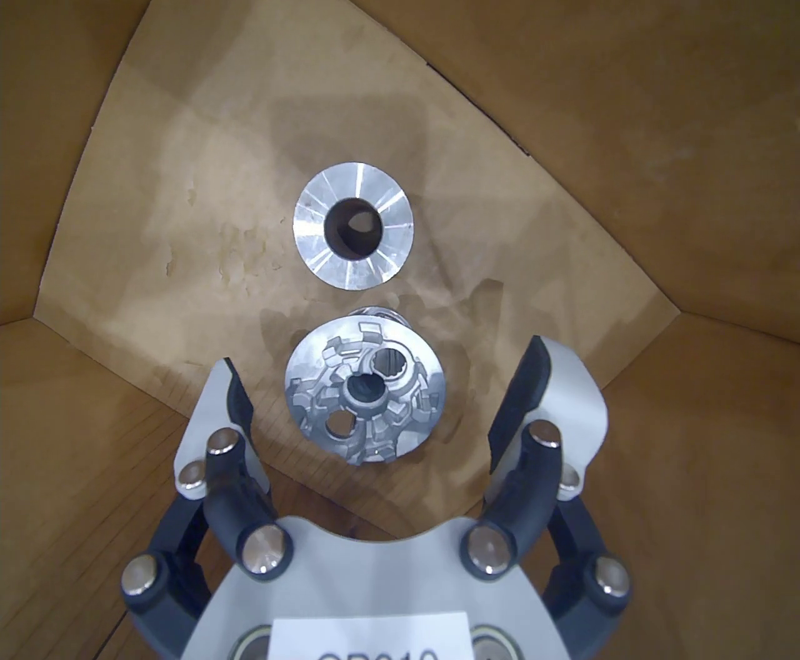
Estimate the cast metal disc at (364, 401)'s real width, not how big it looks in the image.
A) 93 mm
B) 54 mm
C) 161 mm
B
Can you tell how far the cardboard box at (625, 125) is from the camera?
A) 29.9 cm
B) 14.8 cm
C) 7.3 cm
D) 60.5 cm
C
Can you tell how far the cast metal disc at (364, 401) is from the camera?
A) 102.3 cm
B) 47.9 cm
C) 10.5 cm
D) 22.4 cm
C
